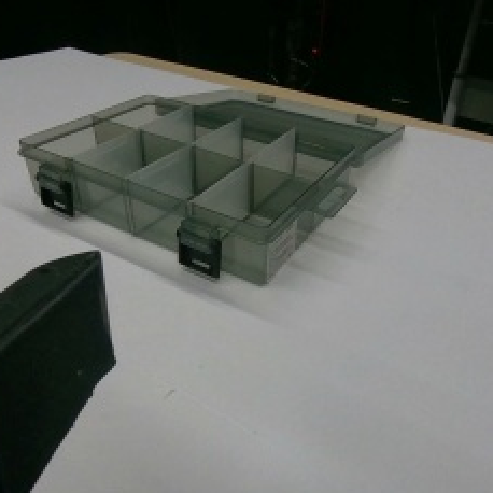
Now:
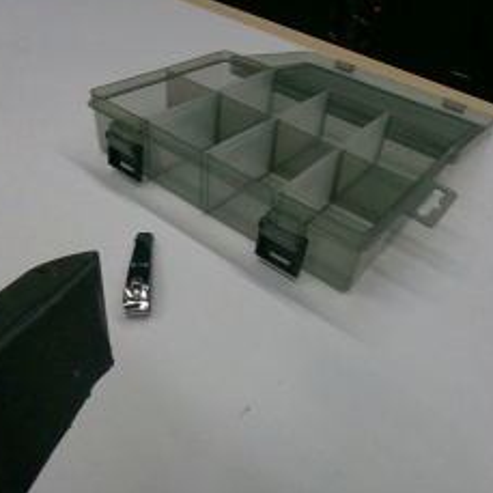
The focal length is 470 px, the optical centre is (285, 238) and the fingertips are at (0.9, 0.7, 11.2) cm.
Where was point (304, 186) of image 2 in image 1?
[217, 196]
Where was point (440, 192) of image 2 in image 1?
[341, 189]
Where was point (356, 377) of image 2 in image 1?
[272, 354]
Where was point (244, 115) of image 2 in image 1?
[165, 146]
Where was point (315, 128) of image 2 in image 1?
[235, 151]
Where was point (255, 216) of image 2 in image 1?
[173, 228]
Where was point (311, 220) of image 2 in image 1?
[220, 224]
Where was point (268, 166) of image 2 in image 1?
[192, 189]
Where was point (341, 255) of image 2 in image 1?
[253, 252]
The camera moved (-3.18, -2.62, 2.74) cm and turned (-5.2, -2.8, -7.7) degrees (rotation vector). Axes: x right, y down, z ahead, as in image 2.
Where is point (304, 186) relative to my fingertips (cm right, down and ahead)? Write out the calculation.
Match in image 1: (217, 196)
Lens distortion: small
Corrected for the turn = (217, 196) rotated by (5.2, 2.8, 7.7) degrees = (249, 146)
Disparity in x = 249 − 304 = -55 px
Pixels from centre = 249 − 285 = -36 px
Depth = (focal length × move right − pixels from centre × move ahead) ÷ disparity = (470 × (-3.18) − (-36) × 2.74) ÷ (-55) = (-1494.6 − (-98.64)) ÷ (-55) = -1395.96 ÷ (-55) = 25.4 cm
Right of the camera = (x − centre x) × depth ÷ focal length = (304 − 285) × 25.4 ÷ 470 = 1.0 cm
Down from the camera = (y − centre y) × depth ÷ focal length = (186 − 238) × 25.4 ÷ 470 = -2.8 cm
From the fingertips = (right, down, depth) − fingertips = (1.0, -2.8, 25.4) − (0.9, 0.7, 11.2) = (0.1, -3.5, 14.2) cm
Between the fingers? no
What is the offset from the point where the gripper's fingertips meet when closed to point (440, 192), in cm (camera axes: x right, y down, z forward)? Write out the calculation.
Match in image 1: (341, 189)
Lens distortion: small
Corrected for the turn = (341, 189) rotated by (5.2, 2.8, 7.7) degrees = (374, 155)
Disparity in x = 374 − 440 = -66 px
Pixels from centre = 374 − 285 = 89 px
Depth = (focal length × move right − pixels from centre × move ahead) ÷ disparity = (470 × (-3.18) − 89 × 2.74) ÷ (-66) = (-1494.6 − 243.86) ÷ (-66) = -1738.46 ÷ (-66) = 26.3 cm
Right of the camera = (x − centre x) × depth ÷ focal length = (440 − 285) × 26.3 ÷ 470 = 8.7 cm
Down from the camera = (y − centre y) × depth ÷ focal length = (192 − 238) × 26.3 ÷ 470 = -2.6 cm
From the fingertips = (right, down, depth) − fingertips = (8.7, -2.6, 26.3) − (0.9, 0.7, 11.2) = (7.8, -3.3, 15.1) cm
Between the fingers? no
